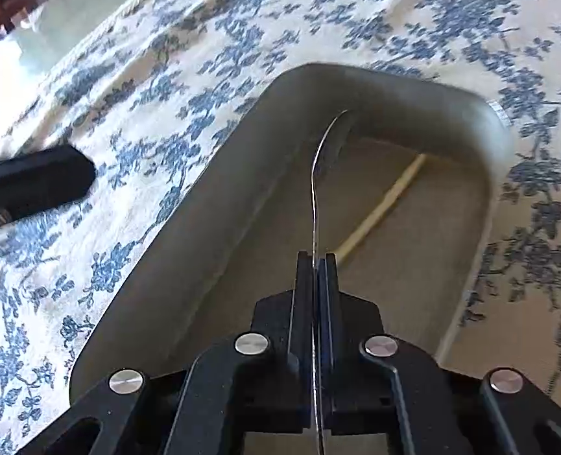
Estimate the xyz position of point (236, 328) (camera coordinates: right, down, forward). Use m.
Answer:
(-0.022, 0.050, 0.193)

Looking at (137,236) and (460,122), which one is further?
(137,236)

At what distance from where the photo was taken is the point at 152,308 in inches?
6.75

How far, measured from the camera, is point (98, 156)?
29.0 centimetres

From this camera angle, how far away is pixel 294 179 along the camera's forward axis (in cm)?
22.9

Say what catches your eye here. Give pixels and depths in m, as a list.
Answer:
- single pale chopstick (382, 204): 0.206 m
- metal spoon (314, 199): 0.217 m
- grey metal tray (214, 185): 0.184 m

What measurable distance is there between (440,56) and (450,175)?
11.1 centimetres

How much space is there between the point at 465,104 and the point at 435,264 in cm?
7.8

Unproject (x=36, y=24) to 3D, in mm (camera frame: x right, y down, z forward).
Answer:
(-454, -341, 556)

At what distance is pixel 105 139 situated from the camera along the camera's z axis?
299mm

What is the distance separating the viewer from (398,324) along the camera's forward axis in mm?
173

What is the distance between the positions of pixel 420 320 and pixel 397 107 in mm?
108

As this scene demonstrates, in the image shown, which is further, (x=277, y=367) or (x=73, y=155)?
(x=73, y=155)

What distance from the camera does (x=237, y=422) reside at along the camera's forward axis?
0.07 metres

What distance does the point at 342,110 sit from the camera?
214 millimetres

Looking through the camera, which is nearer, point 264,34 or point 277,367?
point 277,367

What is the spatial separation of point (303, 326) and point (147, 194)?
0.624 ft

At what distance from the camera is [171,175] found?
10.12 inches
